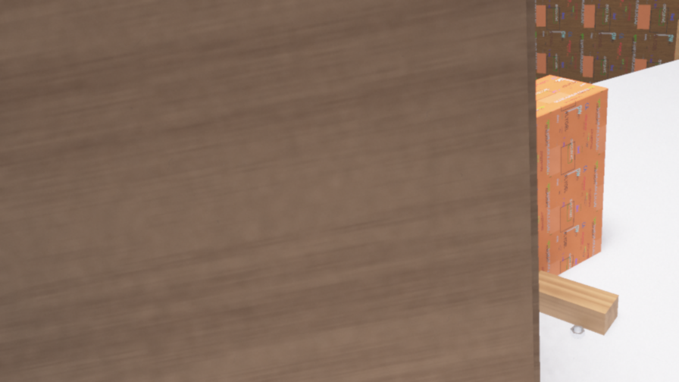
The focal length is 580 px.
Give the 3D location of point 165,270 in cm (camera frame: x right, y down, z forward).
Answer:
(-8.7, 4.0, 29.0)

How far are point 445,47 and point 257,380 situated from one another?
208 mm

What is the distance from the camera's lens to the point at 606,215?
0.60 m

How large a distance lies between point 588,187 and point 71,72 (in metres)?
0.42

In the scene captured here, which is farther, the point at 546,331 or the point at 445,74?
the point at 546,331

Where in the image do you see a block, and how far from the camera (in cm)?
(577, 302), 45.9 cm

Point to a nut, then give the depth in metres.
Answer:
[577, 330], 0.460 metres

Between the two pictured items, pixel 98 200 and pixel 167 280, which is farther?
pixel 167 280

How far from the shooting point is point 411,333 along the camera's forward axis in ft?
1.06

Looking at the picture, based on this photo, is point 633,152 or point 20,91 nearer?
point 20,91

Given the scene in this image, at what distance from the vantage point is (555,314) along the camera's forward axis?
1.564 feet

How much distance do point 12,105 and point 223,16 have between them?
3.90 inches

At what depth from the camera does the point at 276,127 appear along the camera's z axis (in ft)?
0.86

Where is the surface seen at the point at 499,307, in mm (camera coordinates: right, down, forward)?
(88, 64, 319)

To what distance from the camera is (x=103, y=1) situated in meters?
0.23

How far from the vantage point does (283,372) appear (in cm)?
32.6

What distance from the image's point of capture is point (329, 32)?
245 mm

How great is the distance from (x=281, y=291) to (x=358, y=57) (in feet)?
0.42

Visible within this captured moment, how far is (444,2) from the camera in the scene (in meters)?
0.24
